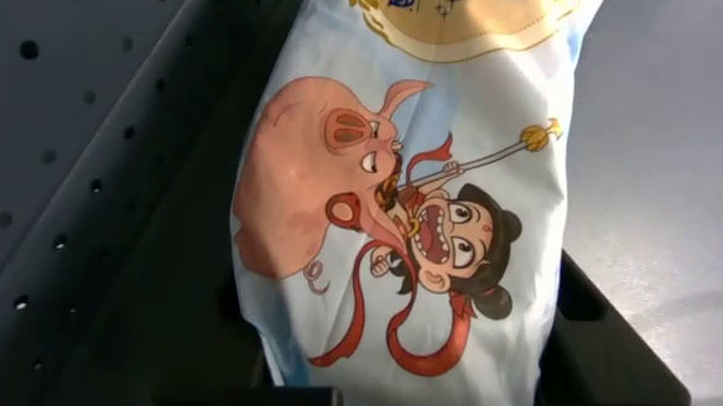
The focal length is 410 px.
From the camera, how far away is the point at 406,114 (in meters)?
0.096

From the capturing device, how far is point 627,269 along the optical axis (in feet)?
0.561

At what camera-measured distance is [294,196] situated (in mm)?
92

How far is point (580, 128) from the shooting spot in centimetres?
19.6

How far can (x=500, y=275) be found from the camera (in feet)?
0.273

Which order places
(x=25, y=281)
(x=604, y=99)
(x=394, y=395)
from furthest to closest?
1. (x=604, y=99)
2. (x=25, y=281)
3. (x=394, y=395)

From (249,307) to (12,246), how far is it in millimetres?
107

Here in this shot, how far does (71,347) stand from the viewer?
176mm

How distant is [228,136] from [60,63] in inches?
3.15

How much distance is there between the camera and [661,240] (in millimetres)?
173

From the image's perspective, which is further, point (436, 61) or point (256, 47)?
point (256, 47)

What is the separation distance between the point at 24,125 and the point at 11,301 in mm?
65

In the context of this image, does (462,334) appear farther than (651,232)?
No

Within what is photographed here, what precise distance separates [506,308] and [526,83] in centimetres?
5.2

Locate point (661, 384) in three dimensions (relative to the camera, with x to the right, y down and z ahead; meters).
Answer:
(0.058, 0.035, 0.076)

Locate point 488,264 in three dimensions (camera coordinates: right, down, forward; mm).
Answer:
(26, 13, 84)

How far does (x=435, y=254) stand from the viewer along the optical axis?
85 mm

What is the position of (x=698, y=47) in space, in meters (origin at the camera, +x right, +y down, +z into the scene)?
(0.168, -0.077, 0.201)

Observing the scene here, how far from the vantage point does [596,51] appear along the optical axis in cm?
20.9

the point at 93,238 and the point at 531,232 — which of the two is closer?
the point at 531,232

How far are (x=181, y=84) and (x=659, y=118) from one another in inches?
8.79

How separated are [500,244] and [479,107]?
0.033 metres

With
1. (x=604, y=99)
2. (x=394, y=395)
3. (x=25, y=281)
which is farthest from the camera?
(x=604, y=99)
